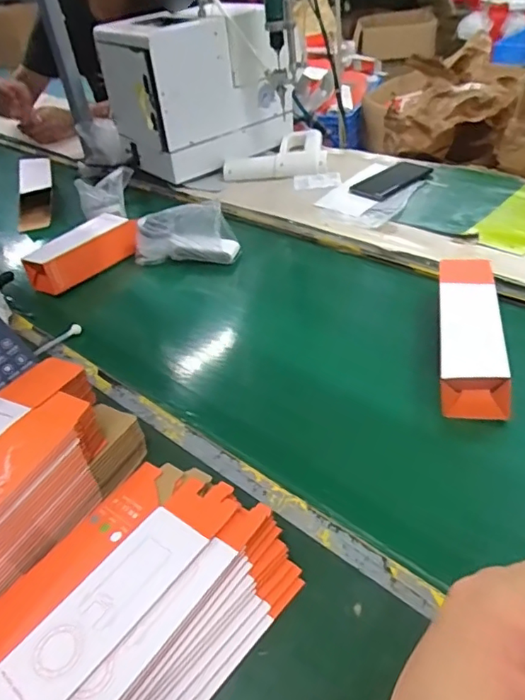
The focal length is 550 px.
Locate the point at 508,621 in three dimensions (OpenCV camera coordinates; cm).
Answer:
(6.7, 7.4, 14.9)

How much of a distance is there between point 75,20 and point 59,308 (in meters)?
1.063

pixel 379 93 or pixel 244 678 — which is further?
pixel 379 93

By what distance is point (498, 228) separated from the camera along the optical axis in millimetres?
839

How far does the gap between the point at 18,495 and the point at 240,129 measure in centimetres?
88.4

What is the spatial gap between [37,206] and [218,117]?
0.396 meters

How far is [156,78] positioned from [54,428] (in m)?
0.716

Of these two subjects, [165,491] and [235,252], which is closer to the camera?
[165,491]

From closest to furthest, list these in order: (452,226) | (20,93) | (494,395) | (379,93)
(494,395), (452,226), (20,93), (379,93)

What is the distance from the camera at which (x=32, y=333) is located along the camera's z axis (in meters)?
0.766

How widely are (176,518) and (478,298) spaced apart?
1.385 feet

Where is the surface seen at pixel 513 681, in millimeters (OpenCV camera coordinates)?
(67, 88, 146)

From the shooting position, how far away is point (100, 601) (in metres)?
0.414

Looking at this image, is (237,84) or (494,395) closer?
(494,395)

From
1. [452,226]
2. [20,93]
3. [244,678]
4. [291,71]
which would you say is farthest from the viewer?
[20,93]

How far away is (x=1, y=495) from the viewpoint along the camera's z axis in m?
0.452

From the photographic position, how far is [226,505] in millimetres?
468

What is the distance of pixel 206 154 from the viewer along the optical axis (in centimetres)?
109.7

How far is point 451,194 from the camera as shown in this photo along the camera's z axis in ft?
3.084

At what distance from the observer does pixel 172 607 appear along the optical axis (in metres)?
0.406

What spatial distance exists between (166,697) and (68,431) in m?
0.229

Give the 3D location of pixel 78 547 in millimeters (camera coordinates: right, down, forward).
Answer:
(-156, 167, 464)

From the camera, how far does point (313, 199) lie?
977 millimetres
